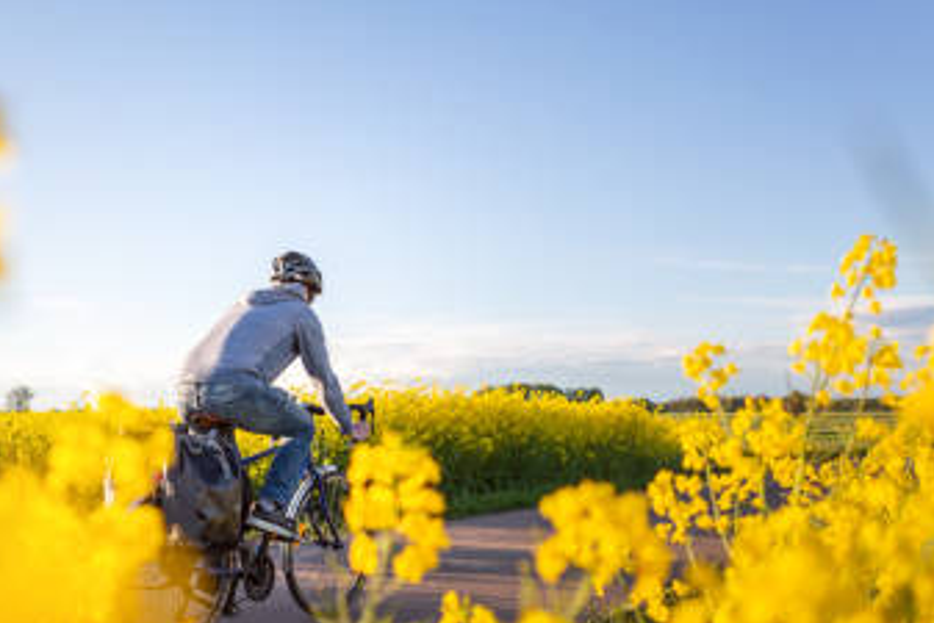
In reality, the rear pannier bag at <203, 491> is 32.3 cm wide.
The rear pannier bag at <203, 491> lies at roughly 491.8 cm from the camera.
